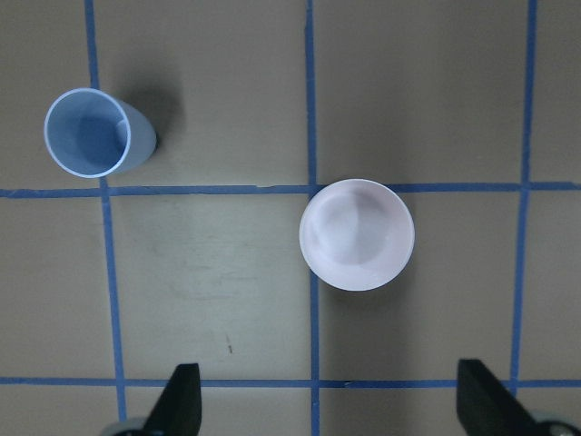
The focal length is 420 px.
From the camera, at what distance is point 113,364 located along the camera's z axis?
0.514m

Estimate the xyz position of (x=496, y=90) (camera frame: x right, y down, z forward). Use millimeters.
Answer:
(216, -136, 450)

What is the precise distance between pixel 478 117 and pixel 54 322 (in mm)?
548

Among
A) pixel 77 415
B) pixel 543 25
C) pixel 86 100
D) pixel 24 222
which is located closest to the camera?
pixel 86 100

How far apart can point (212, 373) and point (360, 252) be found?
0.234m

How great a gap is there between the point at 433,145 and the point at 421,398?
30.2 cm

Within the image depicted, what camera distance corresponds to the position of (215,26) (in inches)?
17.68

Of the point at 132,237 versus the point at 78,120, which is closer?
the point at 78,120

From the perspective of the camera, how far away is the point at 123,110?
0.389 m

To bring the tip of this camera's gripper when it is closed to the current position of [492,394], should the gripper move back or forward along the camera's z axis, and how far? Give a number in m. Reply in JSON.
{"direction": "back", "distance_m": 0.040}

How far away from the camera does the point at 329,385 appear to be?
51.0 centimetres

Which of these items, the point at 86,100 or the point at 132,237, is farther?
the point at 132,237

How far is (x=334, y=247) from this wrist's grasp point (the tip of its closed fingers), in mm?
323

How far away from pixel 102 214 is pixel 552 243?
51.5cm

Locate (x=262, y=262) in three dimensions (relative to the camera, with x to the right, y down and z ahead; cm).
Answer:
(-3.7, 5.3, 48.9)

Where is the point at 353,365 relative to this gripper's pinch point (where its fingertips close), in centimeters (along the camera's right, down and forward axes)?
(5.9, 12.0, 34.4)

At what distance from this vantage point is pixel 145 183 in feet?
1.570

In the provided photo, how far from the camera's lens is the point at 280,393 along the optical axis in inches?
20.23

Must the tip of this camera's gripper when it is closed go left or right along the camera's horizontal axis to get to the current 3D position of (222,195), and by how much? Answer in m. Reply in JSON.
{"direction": "left", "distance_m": 0.093}

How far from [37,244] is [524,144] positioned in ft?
1.855

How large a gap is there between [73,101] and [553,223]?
517 millimetres

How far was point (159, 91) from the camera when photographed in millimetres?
462

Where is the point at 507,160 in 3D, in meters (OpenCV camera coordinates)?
(0.233, -0.063, 0.461)

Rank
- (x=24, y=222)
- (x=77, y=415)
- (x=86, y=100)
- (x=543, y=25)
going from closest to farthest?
(x=86, y=100) < (x=543, y=25) < (x=24, y=222) < (x=77, y=415)

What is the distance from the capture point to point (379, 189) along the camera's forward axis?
45.6 cm

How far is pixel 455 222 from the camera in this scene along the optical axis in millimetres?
473

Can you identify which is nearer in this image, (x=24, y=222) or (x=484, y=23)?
(x=484, y=23)
